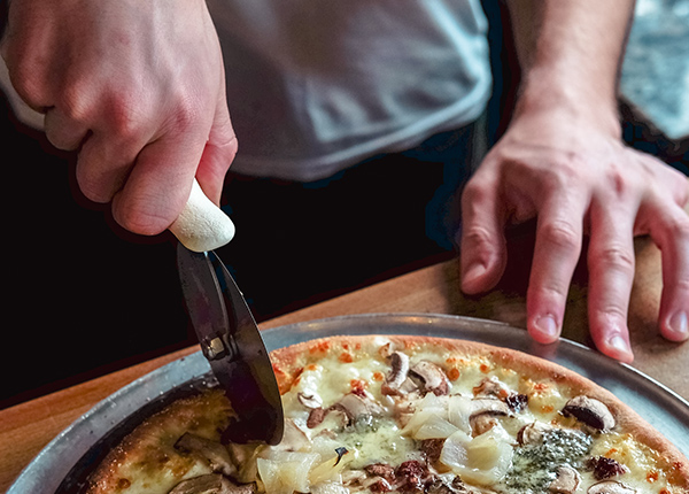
The straight-line distance between the mushroom cap at pixel (590, 413) and pixel (349, 132) is 38.5cm.
Measured from the camera, pixel (417, 22) is 97.2cm away.
The z-distance from the camera to the mushroom cap at pixel (590, 413) is 70.2cm.
Pixel (349, 132) has a depth from the camera of 99.4cm.
When pixel (338, 178) and pixel (152, 98) are compared by camera distance, the farther is pixel (338, 178).
The distance of pixel (417, 22) from pixel (152, 98) is about 40.4cm.
